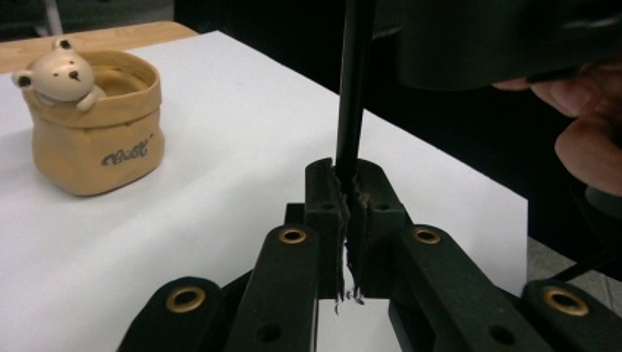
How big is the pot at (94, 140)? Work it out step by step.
Real span ≈ 9.7 cm
Edge pixels: (78, 51), (116, 189)
Apparent span = √((116 − 78)² + (189 − 51)²) = 143 px
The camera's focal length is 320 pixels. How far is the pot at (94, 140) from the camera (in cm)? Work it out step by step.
Depth = focal length × real span / apparent span = 320 × 9.7 / 143 = 21.7 cm
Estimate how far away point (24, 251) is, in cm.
18.9
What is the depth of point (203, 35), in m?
0.475
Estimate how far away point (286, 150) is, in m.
0.332
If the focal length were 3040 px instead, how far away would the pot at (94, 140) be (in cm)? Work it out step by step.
Depth = focal length × real span / apparent span = 3040 × 9.7 / 143 = 206.2 cm
